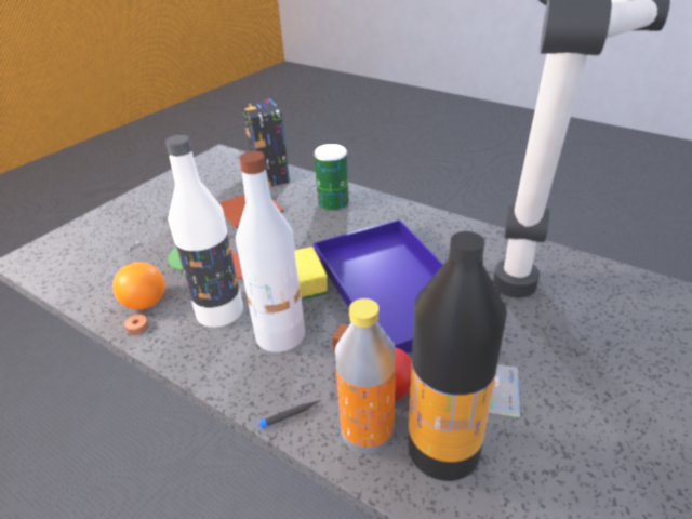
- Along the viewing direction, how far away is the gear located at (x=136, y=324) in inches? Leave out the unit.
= 32.9
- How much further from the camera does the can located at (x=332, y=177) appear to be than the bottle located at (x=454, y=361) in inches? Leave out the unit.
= 22.0
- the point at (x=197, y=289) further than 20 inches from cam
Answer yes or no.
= Yes
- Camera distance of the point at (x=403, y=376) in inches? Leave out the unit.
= 26.7
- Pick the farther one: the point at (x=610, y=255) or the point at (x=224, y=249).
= point at (x=610, y=255)
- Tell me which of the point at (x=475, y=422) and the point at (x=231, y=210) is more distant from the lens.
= point at (x=231, y=210)
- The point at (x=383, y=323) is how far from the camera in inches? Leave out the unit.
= 32.6
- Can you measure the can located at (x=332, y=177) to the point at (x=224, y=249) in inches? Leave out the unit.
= 13.7
